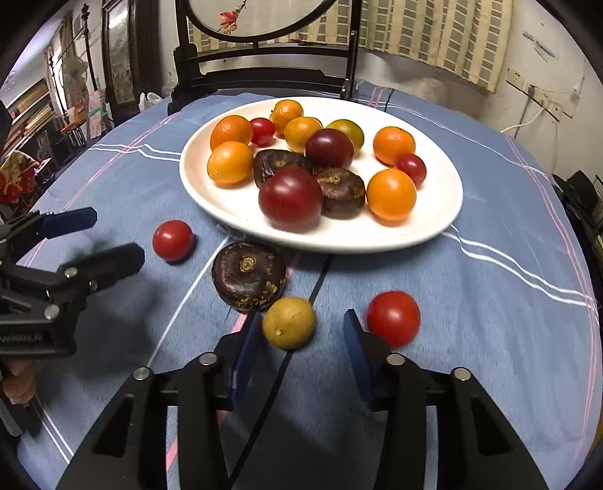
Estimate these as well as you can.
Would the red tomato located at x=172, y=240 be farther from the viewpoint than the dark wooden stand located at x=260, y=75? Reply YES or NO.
NO.
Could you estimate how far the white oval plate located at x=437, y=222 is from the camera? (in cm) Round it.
13 cm.
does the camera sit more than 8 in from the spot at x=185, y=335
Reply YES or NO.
NO.
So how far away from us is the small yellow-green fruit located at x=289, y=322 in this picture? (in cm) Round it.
11 cm.
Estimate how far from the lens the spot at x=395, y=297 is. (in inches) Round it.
4 in.
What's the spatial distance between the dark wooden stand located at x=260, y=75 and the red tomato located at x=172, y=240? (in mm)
368 mm.
